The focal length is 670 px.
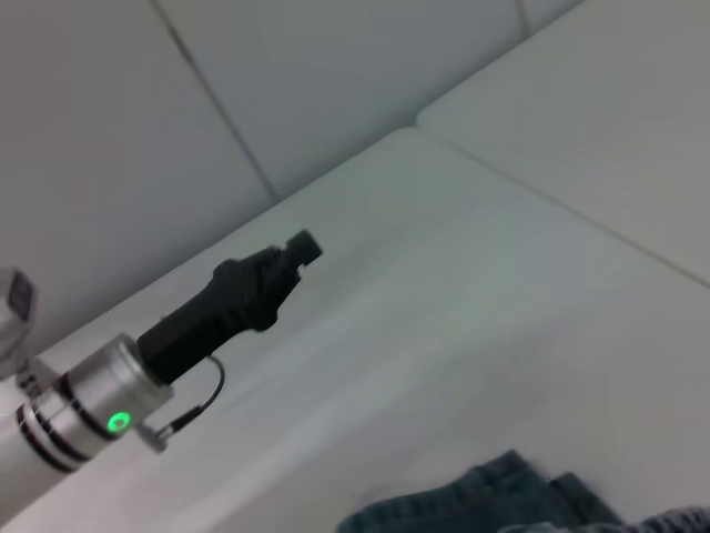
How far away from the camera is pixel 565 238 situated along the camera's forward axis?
568 mm

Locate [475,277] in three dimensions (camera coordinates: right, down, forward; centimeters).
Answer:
(9.7, 0.8, 57.8)

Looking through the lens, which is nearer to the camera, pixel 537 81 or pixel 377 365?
pixel 377 365

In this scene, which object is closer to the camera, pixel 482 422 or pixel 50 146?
pixel 482 422

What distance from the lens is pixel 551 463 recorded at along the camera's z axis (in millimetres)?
431

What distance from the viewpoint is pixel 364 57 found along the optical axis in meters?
0.741

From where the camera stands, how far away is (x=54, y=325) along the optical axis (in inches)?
29.57

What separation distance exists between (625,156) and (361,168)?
11.37 inches

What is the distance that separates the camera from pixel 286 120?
0.738 meters

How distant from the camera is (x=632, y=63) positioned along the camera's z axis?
709 mm

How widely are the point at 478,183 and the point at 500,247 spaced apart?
10.0 cm

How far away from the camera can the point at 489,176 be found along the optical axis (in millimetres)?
669

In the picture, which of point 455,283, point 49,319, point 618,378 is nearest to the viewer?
point 618,378

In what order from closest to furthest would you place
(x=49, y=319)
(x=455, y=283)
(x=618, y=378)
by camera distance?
(x=618, y=378) < (x=455, y=283) < (x=49, y=319)

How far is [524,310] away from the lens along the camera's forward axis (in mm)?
530

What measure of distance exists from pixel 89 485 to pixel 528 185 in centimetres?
47.3

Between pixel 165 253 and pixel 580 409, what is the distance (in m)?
0.497

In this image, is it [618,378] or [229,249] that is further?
[229,249]

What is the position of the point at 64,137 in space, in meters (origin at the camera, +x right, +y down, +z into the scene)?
(-0.283, -0.124, 0.644)

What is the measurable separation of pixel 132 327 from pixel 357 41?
1.276 ft

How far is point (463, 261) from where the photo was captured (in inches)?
23.52

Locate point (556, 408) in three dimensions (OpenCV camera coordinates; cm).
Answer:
(13.1, 9.5, 45.8)

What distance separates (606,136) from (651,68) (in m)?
0.111
